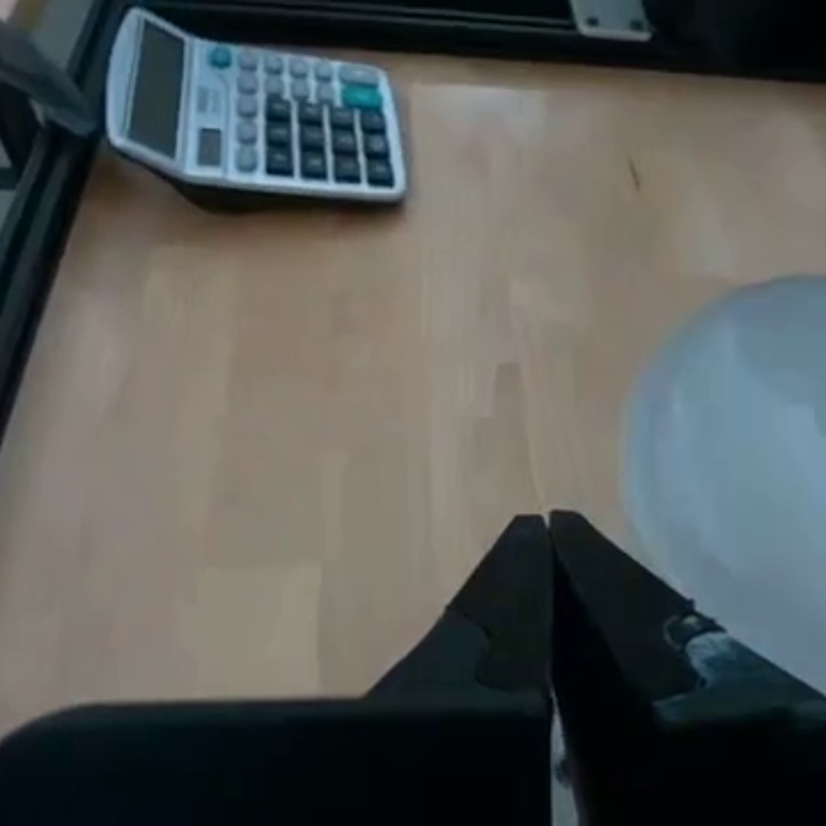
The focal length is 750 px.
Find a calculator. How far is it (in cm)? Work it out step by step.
Location: (251, 122)
Edge pixels: (106, 91), (405, 164)
Apparent size = sqrt((405 - 106)**2 + (164 - 91)**2) = 308 px
True size ~ 14.4 cm
Distance = focal length * true size / apparent size = 750 * 14.4 / 308 = 35.1 cm
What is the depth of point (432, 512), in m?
0.296
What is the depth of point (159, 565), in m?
0.269
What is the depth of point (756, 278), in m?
0.400
